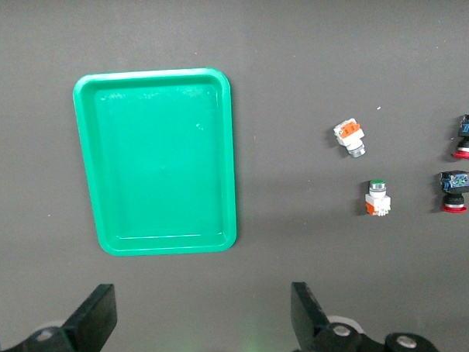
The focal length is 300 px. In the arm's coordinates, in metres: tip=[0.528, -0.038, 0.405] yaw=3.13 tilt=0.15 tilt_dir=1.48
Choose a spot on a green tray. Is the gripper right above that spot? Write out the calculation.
Green tray: pixel (156, 131)
Spot straight below the gripper: (220, 171)
Error right in the picture ~ -0.114 m
Error up in the picture ~ 0.075 m
Picture right, in the arm's axes = (cos(yaw), sin(yaw)) = (cos(3.13), sin(3.13)) = (-1.000, 0.012)
Picture up, in the arm's axes = (-sin(yaw), cos(yaw)) = (-0.012, -1.000)
Move = error right * picture right + error up * picture up = -0.114 * (-1.000, 0.012) + 0.075 * (-0.012, -1.000) = (0.113, -0.076) m
Target = tip + move = (0.528, -0.038) + (0.113, -0.076) = (0.641, -0.114) m
Distance to move = sqrt(0.113**2 + (-0.076)**2) = 0.136 m
Lined up (within 0.02 m)? 0.136 >= 0.02, so no
